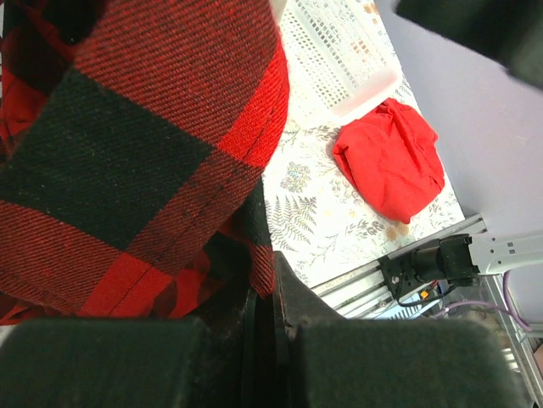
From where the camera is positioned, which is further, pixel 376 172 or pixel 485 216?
pixel 485 216

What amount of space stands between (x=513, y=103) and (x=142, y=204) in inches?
35.06

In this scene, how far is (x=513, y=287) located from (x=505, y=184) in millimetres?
258

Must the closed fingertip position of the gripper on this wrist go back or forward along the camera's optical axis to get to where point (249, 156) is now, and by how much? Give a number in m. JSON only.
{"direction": "back", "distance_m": 0.058}

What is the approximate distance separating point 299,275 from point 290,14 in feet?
1.784

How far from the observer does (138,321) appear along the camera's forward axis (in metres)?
0.035

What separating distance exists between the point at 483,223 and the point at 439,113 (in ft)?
1.022

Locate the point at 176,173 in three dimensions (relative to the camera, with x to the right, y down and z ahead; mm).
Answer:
(-27, -10, 91)

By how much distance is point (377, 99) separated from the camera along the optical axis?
58.3 centimetres

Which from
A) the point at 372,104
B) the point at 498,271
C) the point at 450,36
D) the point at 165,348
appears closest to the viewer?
the point at 165,348

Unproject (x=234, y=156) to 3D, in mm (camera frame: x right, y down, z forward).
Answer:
(-11, -14, 90)

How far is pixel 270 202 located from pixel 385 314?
0.297 meters

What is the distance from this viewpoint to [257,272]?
0.333 ft

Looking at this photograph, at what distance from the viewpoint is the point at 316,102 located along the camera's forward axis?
0.511 m

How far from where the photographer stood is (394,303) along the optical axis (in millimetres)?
618

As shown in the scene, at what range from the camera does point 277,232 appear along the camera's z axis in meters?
0.537

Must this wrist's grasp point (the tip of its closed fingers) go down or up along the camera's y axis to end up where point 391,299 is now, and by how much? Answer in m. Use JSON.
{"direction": "down", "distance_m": 0.152}

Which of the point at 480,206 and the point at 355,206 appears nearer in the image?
the point at 355,206

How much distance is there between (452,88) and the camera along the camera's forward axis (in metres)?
0.830

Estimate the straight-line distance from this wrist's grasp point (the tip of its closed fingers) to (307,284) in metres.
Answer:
0.406

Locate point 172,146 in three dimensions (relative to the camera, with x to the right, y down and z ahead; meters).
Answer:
(-0.027, -0.016, 0.087)

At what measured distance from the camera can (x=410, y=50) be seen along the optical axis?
0.893 metres

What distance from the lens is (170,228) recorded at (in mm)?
99

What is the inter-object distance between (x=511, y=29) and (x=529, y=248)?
45.1cm

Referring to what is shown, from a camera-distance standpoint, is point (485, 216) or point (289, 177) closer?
point (289, 177)

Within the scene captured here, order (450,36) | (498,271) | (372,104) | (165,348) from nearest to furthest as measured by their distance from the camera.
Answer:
(165,348), (450,36), (498,271), (372,104)

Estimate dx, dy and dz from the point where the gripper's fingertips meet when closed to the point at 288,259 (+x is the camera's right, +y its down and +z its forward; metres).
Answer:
(0.028, 0.063, 0.384)
